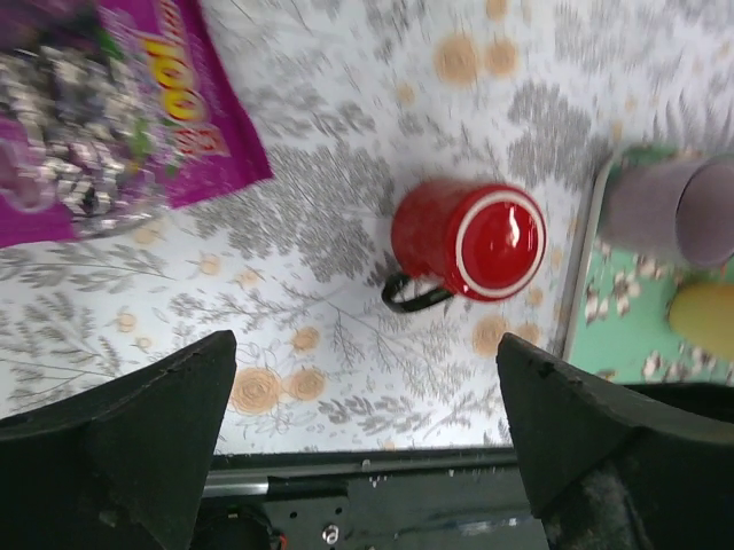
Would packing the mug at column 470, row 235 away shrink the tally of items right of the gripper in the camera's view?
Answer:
yes
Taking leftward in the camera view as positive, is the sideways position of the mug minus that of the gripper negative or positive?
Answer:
negative
